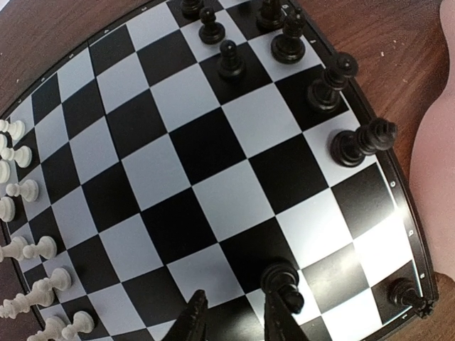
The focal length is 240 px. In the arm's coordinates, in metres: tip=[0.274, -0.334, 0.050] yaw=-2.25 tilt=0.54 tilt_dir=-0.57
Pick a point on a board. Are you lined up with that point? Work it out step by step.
Board: at (182, 179)
Where the gripper would land: (239, 284)
Gap right in the image ≈ -0.030 m
Gap up in the image ≈ 0.054 m
Image right, in the arm's axes = (cos(yaw), sin(yaw)) = (cos(-2.25), sin(-2.25)) = (-0.628, -0.778)
Image up, in the arm's axes = (-sin(yaw), cos(yaw)) = (0.778, -0.628)
Move = gap right × image right + gap up × image up = -0.030 × (-0.628, -0.778) + 0.054 × (0.778, -0.628) = (0.061, -0.011) m
Goal = tip + move = (0.274, -0.334) + (0.061, -0.011) = (0.335, -0.345) m
Distance to move = √(0.061² + (-0.011)²) = 0.062 m
Lined up (within 0.02 m)? 0.062 ≥ 0.02, so no
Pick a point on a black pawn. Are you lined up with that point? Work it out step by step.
Black pawn: at (212, 32)
Where the gripper would land: (239, 284)
Gap right in the image ≈ -0.015 m
Gap up in the image ≈ 0.138 m
Image right, in the arm's axes = (cos(yaw), sin(yaw)) = (cos(-2.25), sin(-2.25)) = (-0.628, -0.778)
Image up, in the arm's axes = (-sin(yaw), cos(yaw)) = (0.778, -0.628)
Move = gap right × image right + gap up × image up = -0.015 × (-0.628, -0.778) + 0.138 × (0.778, -0.628) = (0.117, -0.075) m
Goal = tip + move = (0.274, -0.334) + (0.117, -0.075) = (0.391, -0.409) m
Distance to move = √(0.117² + (-0.075)²) = 0.139 m
Lined up (within 0.02 m)? 0.139 ≥ 0.02, so no
